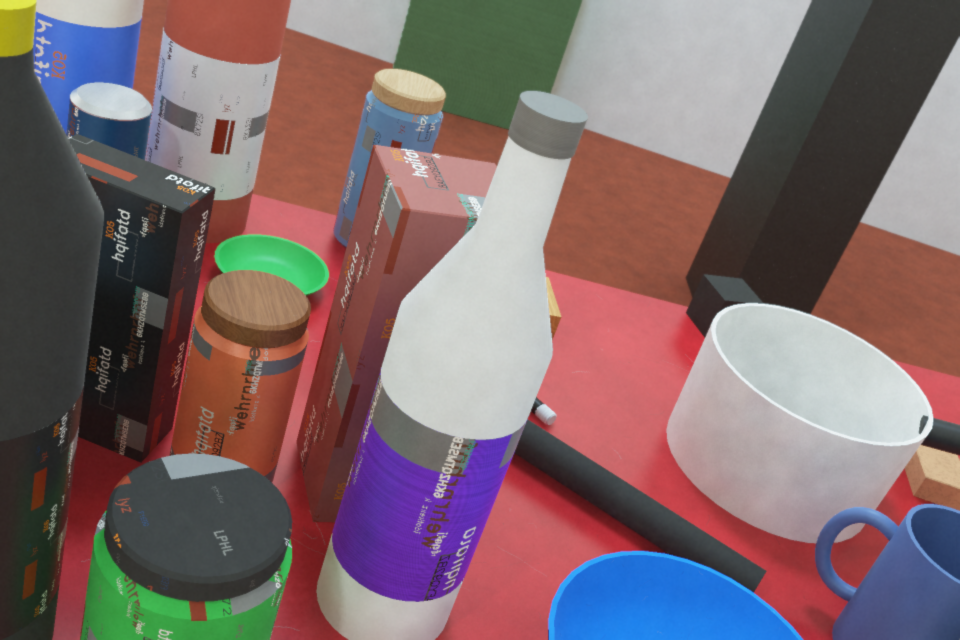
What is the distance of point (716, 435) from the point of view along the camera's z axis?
0.751m

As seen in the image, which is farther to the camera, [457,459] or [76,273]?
[457,459]

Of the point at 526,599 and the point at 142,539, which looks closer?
the point at 142,539

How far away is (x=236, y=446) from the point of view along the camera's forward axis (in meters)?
0.589

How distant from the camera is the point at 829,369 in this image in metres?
0.855

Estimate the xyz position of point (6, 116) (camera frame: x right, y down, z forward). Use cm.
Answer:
(-15.7, -6.7, 35.0)

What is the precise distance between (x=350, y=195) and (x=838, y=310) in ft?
8.746

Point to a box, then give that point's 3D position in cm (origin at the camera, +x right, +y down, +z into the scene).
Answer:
(935, 476), at (36.2, 12.4, 84.0)

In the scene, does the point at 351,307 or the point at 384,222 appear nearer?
the point at 384,222

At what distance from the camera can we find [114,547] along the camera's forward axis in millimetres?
441

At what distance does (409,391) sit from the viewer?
0.485 meters

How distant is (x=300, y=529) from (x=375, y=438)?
0.139 meters

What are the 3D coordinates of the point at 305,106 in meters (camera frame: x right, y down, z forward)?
(-0.559, -0.684, 3.385)

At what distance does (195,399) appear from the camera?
0.580 meters

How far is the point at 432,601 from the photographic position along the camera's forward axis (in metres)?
0.550

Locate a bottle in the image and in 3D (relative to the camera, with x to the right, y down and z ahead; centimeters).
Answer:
[452,399], at (-1.2, 3.6, 47.7)

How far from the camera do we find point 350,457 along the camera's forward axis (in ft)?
1.987

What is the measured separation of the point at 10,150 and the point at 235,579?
7.66 inches

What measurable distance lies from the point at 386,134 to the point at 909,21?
192.8 cm
